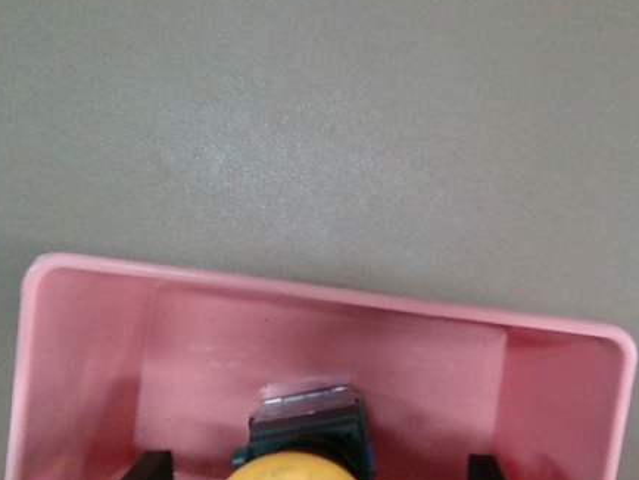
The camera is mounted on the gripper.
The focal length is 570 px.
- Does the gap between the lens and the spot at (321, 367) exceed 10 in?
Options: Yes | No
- No
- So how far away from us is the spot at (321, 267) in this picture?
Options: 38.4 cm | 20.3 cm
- 20.3 cm
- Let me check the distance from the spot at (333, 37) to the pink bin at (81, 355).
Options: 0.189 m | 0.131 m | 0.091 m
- 0.131 m
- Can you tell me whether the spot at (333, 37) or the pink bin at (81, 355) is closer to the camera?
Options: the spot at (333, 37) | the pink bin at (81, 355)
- the pink bin at (81, 355)
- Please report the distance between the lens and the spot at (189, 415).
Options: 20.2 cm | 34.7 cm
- 20.2 cm
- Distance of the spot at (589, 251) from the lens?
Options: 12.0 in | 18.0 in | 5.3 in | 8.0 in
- 8.0 in
